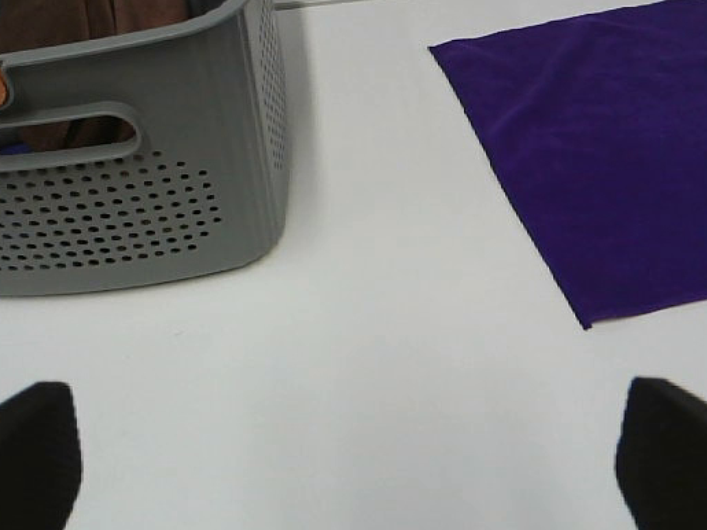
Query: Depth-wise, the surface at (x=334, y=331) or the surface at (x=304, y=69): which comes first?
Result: the surface at (x=334, y=331)
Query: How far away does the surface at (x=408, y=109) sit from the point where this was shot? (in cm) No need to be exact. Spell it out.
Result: fifty-seven centimetres
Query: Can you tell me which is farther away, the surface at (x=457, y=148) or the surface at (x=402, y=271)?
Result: the surface at (x=457, y=148)
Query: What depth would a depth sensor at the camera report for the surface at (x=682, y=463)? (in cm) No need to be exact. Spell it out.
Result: ten centimetres
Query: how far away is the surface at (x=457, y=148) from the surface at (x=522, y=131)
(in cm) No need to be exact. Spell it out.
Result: six centimetres
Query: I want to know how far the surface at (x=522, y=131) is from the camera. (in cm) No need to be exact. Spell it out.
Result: fifty-four centimetres
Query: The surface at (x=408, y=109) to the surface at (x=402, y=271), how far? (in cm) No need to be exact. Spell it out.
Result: seventeen centimetres
